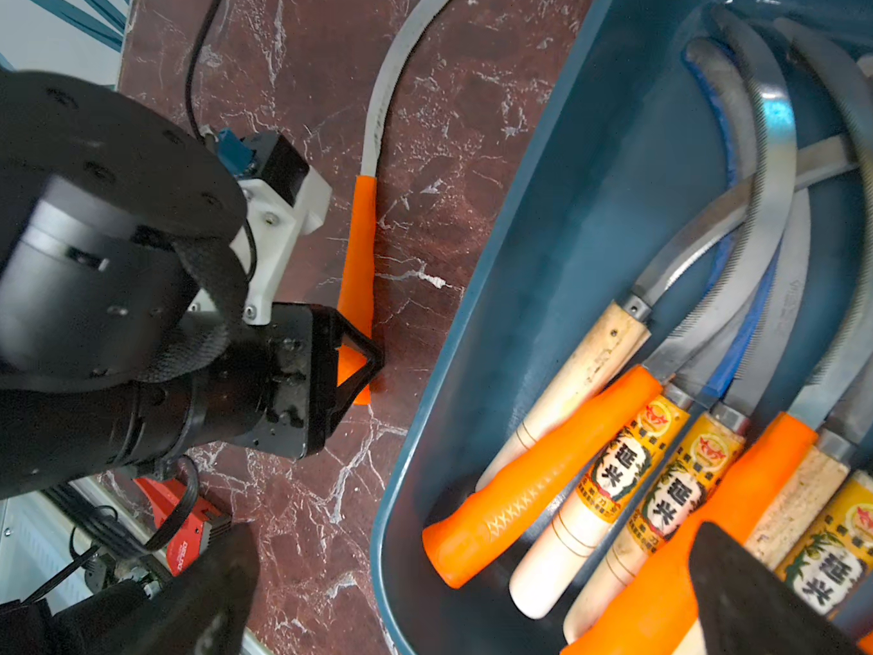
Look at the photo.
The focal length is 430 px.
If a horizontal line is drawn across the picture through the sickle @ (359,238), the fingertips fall below it.
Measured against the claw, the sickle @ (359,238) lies left.
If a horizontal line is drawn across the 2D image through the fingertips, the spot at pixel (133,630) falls below it.
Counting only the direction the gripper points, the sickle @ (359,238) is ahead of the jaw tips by 0.217m.
